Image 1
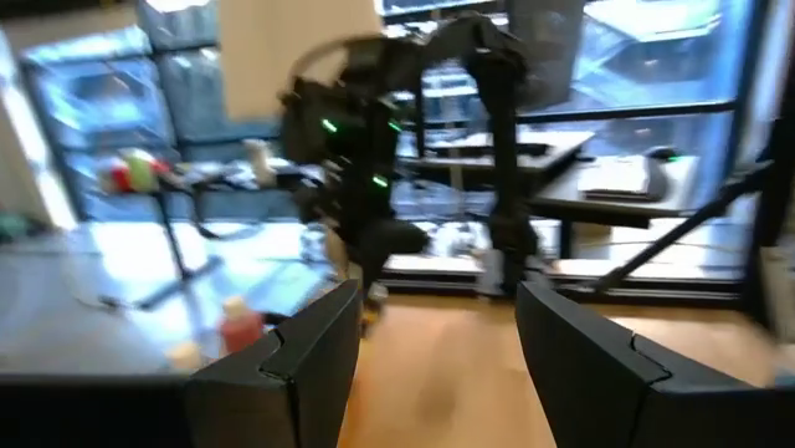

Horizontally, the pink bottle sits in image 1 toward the left.
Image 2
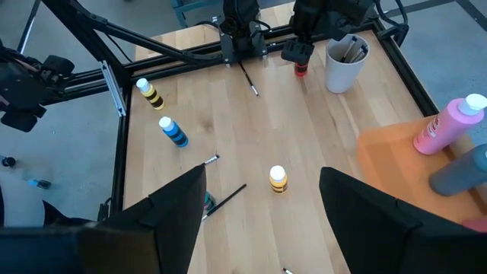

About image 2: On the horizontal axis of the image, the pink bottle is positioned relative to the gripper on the right.
